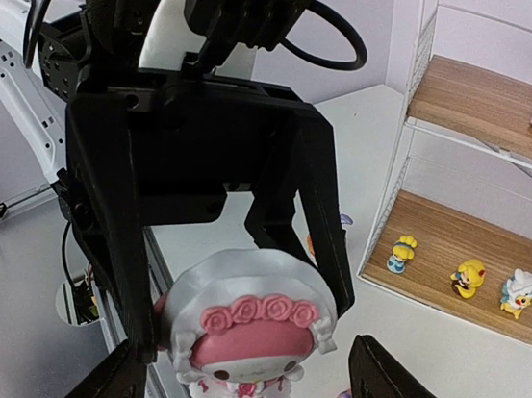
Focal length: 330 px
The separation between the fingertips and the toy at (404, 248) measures 34.4 cm.
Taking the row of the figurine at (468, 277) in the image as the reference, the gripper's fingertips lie below it.
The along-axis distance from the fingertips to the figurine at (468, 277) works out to 18.8 cm.
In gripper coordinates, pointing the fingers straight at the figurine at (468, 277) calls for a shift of 27.2 cm right and 15.7 cm down.
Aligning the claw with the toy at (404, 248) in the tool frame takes 19.7 cm right and 14.6 cm down.
